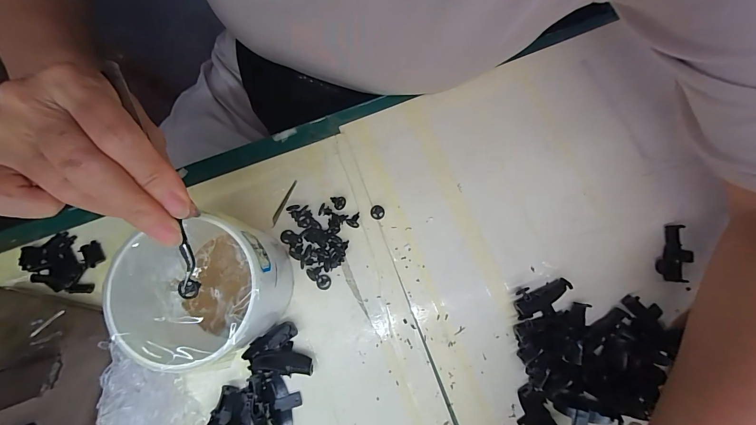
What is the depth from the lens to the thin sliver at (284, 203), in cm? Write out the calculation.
Edge pixels: (296, 179), (272, 226)
True size across the view ≈ 4.1 cm
Size in the image = √((296 - 272)² + (226 - 179)²) = 53 px
Focal length ≈ 340 px
Depth = focal length · true size / size in the image = 340 · 4.1 / 53 = 26.3 cm
